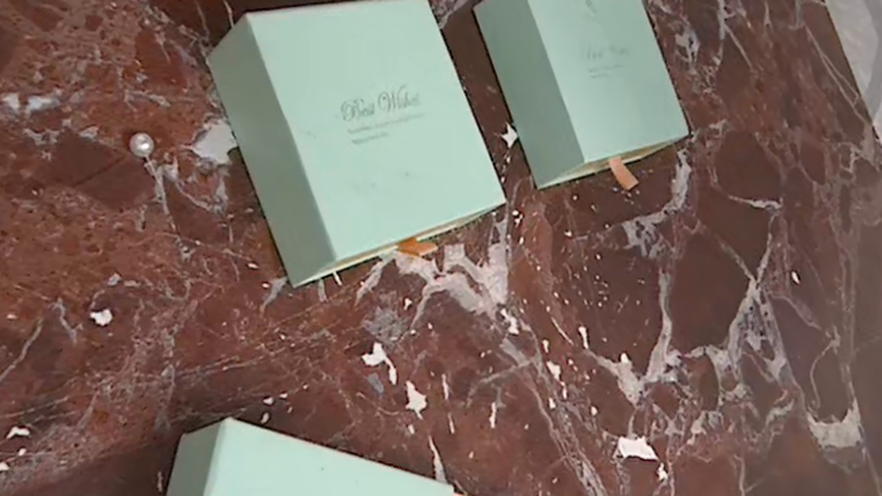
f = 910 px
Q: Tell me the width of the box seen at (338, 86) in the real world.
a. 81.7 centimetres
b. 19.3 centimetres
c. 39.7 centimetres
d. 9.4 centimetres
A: d
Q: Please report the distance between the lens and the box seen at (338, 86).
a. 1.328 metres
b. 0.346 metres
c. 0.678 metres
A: b
